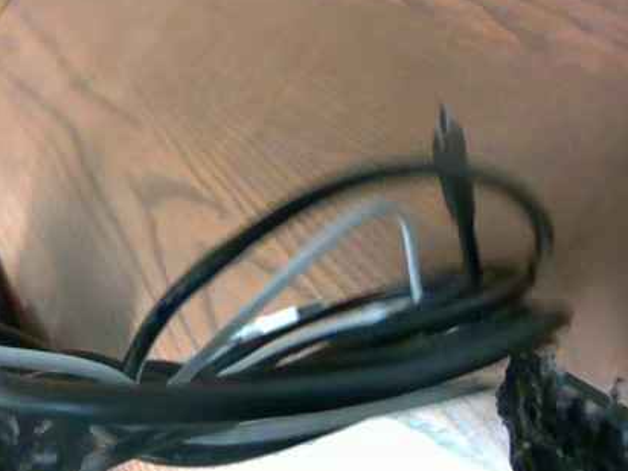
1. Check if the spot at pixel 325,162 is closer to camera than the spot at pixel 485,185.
nope
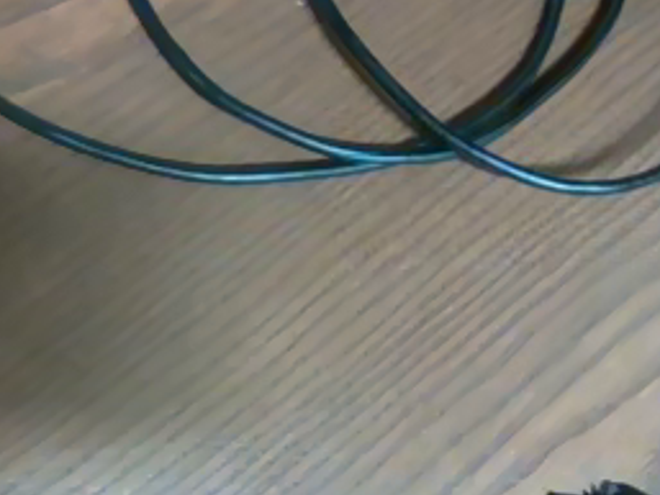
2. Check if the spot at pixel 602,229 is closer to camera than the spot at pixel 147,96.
nope
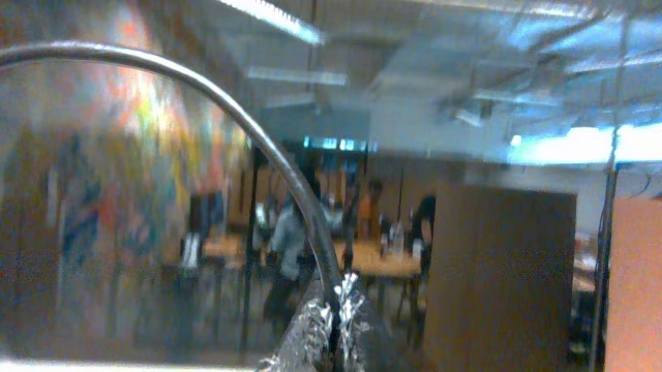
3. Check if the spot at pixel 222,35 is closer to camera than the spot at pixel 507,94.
yep
